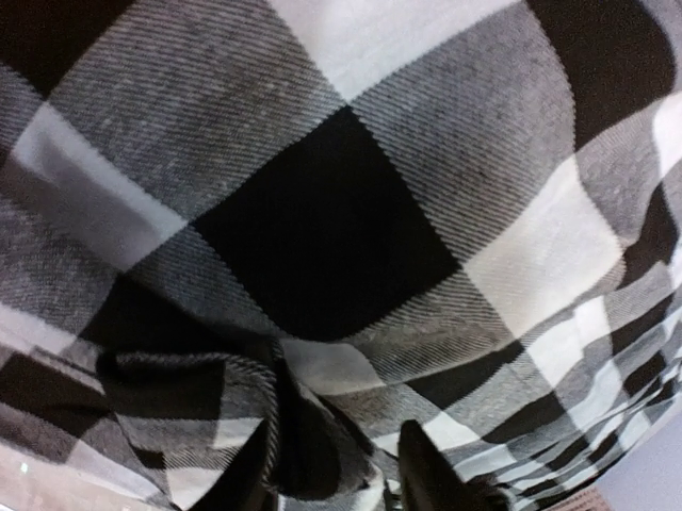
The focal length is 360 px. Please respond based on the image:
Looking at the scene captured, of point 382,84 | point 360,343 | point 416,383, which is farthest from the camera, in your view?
point 416,383

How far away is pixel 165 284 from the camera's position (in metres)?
0.074

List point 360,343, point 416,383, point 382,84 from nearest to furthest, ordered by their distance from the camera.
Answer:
point 382,84, point 360,343, point 416,383

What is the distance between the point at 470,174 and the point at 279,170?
0.037 metres

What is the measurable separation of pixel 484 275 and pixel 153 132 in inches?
2.84

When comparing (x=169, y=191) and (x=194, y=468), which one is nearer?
(x=169, y=191)

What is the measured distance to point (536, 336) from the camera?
0.376 ft

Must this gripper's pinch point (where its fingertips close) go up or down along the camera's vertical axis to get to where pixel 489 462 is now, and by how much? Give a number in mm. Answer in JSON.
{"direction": "down", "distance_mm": 67}

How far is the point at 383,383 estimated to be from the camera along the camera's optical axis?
0.339 ft

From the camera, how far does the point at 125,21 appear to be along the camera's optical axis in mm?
43

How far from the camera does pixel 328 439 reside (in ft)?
0.282

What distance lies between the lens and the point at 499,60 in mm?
56

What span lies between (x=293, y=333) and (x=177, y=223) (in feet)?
0.122

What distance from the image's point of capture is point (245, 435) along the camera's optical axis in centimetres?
8.9

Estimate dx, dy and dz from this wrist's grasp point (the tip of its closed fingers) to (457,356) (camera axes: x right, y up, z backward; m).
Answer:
(0.032, 0.024, 0.000)

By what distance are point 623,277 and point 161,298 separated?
0.131m

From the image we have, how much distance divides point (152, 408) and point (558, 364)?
14.9 cm

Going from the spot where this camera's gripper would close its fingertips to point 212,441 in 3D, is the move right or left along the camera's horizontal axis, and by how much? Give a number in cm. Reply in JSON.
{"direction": "left", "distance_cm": 3.6}

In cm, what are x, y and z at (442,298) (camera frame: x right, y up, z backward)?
(2.3, -1.1, -7.7)

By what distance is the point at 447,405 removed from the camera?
4.80 inches

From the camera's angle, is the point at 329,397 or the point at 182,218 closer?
the point at 182,218

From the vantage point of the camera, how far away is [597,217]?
0.078 meters

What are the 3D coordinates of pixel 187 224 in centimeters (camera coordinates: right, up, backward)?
(-3.1, 0.5, -6.9)

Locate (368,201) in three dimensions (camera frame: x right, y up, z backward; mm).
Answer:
(6, 9, -69)

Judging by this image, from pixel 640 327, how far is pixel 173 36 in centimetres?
21.4

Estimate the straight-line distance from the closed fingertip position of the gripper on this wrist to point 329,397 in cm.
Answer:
1.6
